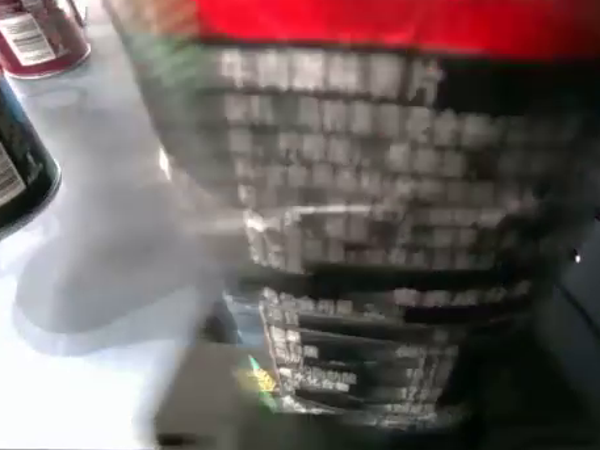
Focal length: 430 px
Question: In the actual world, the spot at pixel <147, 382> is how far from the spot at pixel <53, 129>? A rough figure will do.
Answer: 9 inches.

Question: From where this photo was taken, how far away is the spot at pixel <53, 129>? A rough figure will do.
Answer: 12 inches.

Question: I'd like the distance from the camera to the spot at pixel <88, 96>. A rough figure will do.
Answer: 13 inches.

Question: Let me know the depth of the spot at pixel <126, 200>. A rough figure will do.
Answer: 10 inches.

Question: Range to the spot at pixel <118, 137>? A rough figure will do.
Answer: 12 inches.

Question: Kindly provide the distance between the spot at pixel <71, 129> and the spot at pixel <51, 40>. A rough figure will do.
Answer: 3 inches.

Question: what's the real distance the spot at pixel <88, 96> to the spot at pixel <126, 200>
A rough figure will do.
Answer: 5 inches.

